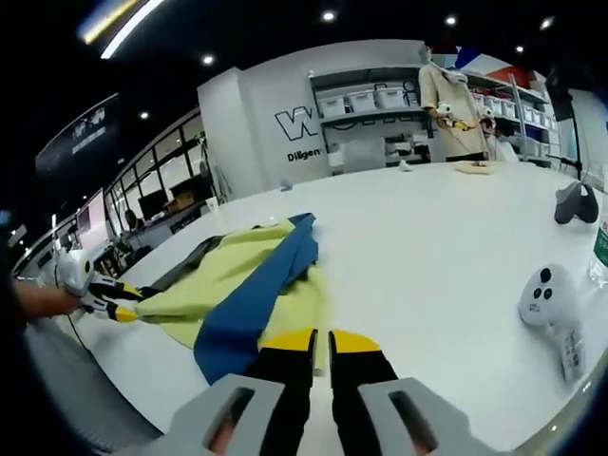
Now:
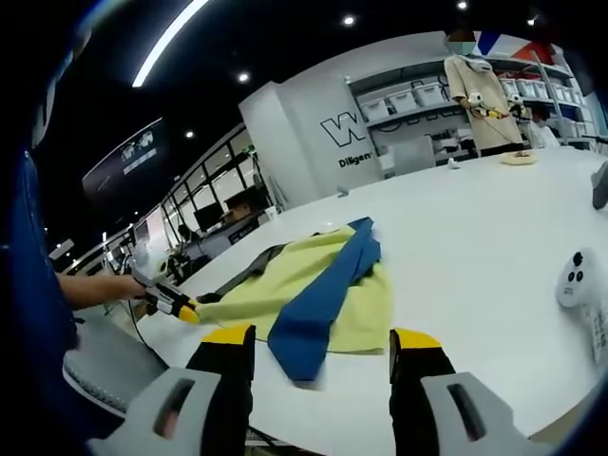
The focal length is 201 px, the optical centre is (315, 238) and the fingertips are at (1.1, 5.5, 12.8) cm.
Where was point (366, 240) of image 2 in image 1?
[304, 239]
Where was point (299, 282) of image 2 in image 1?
[232, 280]
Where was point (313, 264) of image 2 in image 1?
[249, 260]
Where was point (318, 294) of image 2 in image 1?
[249, 294]
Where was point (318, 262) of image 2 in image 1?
[254, 258]
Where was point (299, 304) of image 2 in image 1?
[228, 307]
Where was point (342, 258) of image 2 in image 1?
[277, 257]
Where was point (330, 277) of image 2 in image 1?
[262, 277]
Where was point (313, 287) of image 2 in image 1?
[245, 287]
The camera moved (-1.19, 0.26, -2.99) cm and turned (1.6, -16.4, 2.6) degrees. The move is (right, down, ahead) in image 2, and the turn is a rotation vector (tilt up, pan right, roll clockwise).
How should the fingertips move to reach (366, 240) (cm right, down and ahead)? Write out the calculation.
Same point in image 1: (304, 239)
Lens distortion: small
Without the rotation = (304, 239) rotated by (-1.6, 16.4, -2.6) degrees = (363, 244)
Disparity in y = 244 − 240 = 4 px, too small to triangulate
Depth ≈ 36.9 cm
Right of the camera = (x − centre x) × depth / focal length = (366 − 315) × 36.9 / 201 = 9.4 cm
Down from the camera = (y − centre y) × depth / focal length = (240 − 238) × 36.9 / 201 = 0.4 cm
From the fingertips = (right, down, depth) − fingertips = (9.4, 0.4, 36.9) − (1.1, 5.5, 12.8) = (8.3, -5.1, 24.1) cm
If I closed now, would that point be between the fingertips? no
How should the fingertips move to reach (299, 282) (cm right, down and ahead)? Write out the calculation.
Same point in image 1: (232, 280)
Lens distortion: small
Without the rotation = (232, 280) rotated by (-1.6, 16.4, -2.6) degrees = (295, 285)
Disparity in x = 295 − 299 = -4 px, too small to triangulate
Depth ≈ 36.2 cm
Right of the camera ≈ -2.9 cm
Down from the camera ≈ 8.1 cm
From the fingertips = (right, down, depth) − fingertips = (-2.9, 8.1, 36.2) − (1.1, 5.5, 12.8) = (-4.0, 2.6, 23.4) cm
If I closed now, would that point be between the fingertips? no
